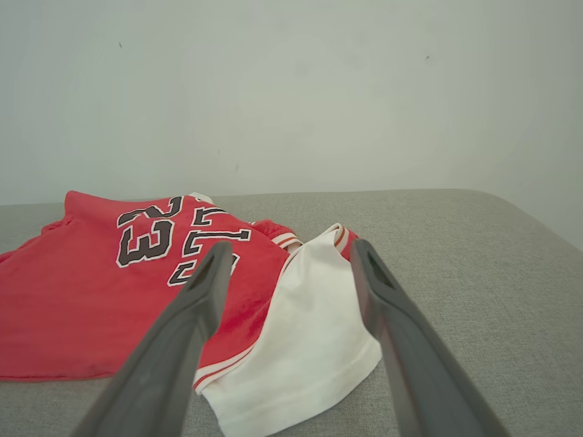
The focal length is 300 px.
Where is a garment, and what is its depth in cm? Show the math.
Location: (316, 352)
Edge pixels: (266, 318), (359, 383)
Apparent size = √((359 − 266)² + (383 − 318)²) = 113 px
True size ≈ 7.8 cm
Distance = focal length × true size ÷ apparent size = 300 × 7.8 ÷ 113 = 20.7 cm
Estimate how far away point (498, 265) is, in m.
0.308
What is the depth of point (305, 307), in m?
0.220
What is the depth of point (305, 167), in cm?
64.9
